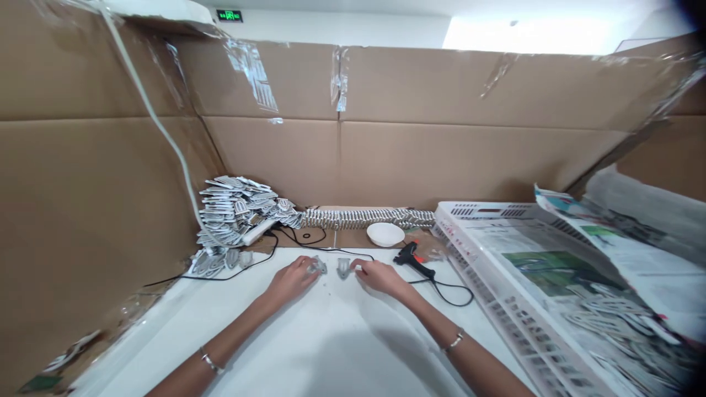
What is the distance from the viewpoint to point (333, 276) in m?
0.45

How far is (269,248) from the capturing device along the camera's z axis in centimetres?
52.8

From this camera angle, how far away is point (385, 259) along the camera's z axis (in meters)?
0.51

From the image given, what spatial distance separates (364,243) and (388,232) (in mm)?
92

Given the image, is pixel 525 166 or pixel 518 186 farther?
pixel 518 186

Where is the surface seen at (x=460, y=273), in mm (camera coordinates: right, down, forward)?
(306, 269, 460)

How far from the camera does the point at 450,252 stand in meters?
0.52

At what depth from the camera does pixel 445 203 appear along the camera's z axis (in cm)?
58.0

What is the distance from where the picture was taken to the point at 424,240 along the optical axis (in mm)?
557

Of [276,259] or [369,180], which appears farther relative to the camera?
[369,180]

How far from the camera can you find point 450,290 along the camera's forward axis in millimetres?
424

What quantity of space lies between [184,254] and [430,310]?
583mm

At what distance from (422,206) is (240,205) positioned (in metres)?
0.63

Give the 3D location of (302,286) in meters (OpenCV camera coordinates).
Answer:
(-0.094, 0.253, 0.371)

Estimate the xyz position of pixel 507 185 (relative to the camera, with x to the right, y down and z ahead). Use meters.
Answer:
(0.576, -0.056, 0.617)

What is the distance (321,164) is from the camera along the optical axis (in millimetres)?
541

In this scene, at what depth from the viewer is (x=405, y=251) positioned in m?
0.51

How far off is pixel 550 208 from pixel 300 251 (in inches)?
27.71

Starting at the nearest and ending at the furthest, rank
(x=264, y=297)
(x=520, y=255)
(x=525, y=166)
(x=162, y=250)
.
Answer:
1. (x=264, y=297)
2. (x=162, y=250)
3. (x=520, y=255)
4. (x=525, y=166)

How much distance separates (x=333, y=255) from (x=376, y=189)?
31.7 centimetres

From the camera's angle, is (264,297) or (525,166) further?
(525,166)

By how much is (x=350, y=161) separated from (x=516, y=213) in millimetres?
655

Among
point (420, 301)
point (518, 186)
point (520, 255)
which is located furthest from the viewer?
point (518, 186)
